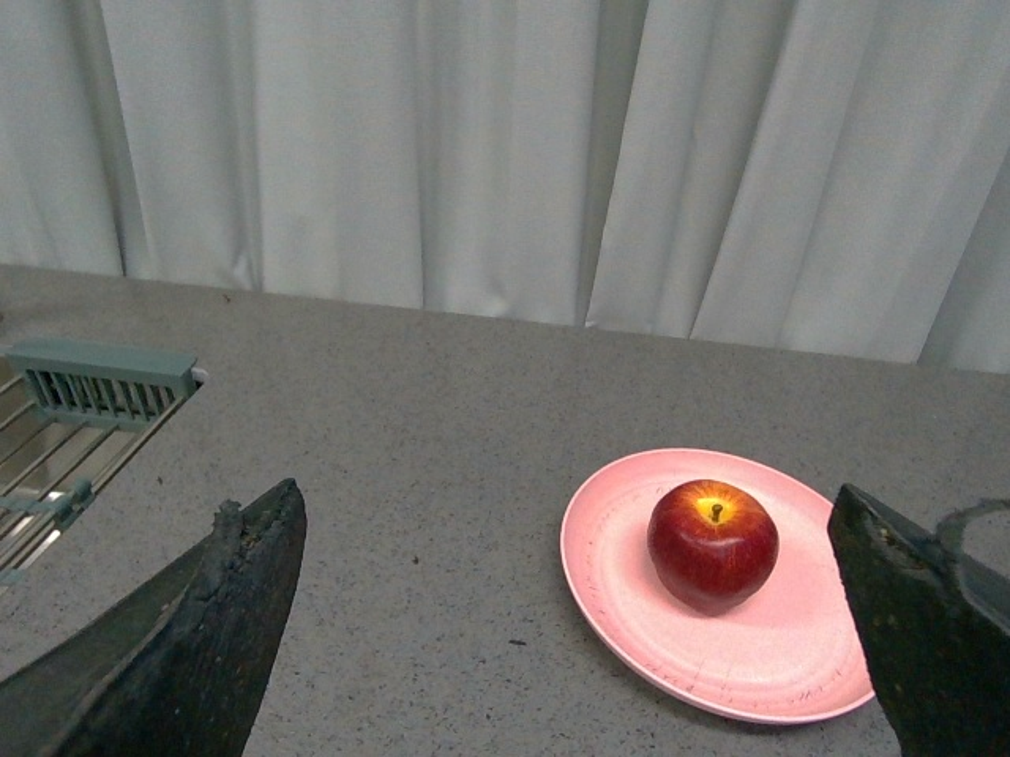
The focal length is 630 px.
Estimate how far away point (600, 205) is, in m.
0.697
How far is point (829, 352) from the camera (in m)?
0.741
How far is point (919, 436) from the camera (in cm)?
61.6
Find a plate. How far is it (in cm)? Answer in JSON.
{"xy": [616, 574], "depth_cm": 44.2}
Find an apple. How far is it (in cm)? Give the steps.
Location: (714, 543)
Edge pixels: (663, 497), (757, 590)
Apparent size = √((757 − 663)² + (590 − 497)²) = 132 px
Actual size ≈ 7.9 cm
Distance = focal length × actual size / apparent size = 630 × 7.9 / 132 = 37.7 cm
